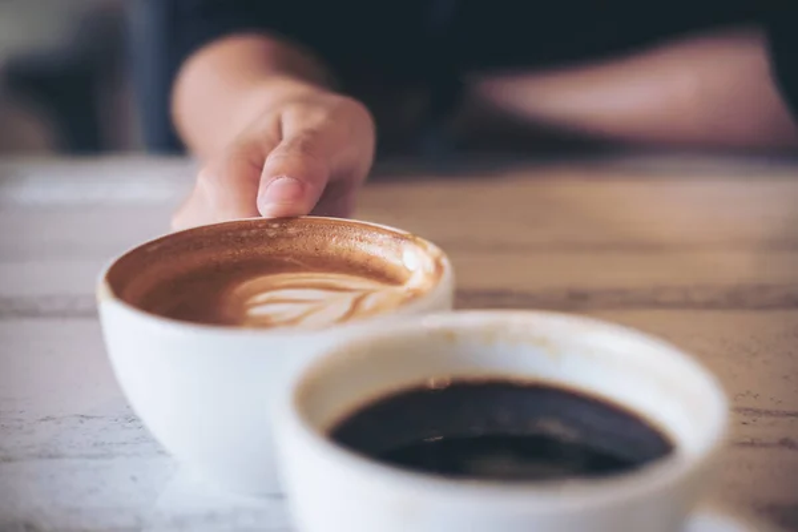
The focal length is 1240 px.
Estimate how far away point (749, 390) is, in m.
0.417
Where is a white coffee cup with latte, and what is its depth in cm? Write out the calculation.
Location: (249, 323)
Opposite edges: (124, 390), (419, 238)
Size in pixels = sqrt((419 - 124)**2 + (390 - 238)**2) = 332 px
Actual size ~ 10.0 cm
Distance = focal length * actual size / size in pixels = 1240 * 10.0 / 332 = 37.3 cm
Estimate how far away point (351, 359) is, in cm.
32.2
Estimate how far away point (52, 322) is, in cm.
48.7
